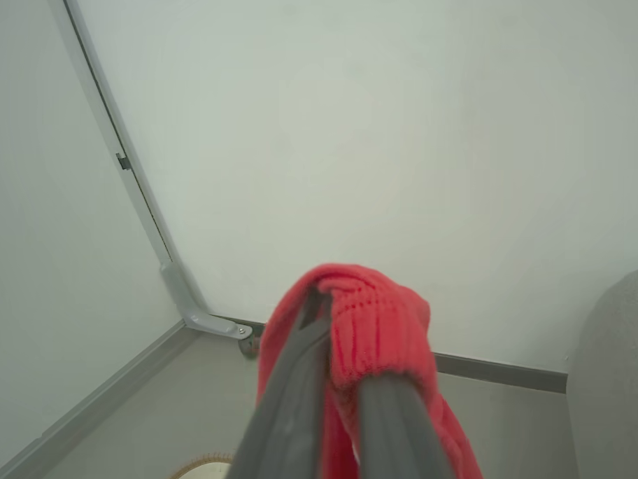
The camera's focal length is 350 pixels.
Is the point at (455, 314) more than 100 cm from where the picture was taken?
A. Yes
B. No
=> B
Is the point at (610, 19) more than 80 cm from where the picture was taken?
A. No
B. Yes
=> A
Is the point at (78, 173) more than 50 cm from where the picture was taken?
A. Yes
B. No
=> A
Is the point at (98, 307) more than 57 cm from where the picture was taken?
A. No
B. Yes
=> B
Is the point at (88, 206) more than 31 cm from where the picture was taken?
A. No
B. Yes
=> B
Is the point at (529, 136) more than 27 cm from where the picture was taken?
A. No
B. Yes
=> B
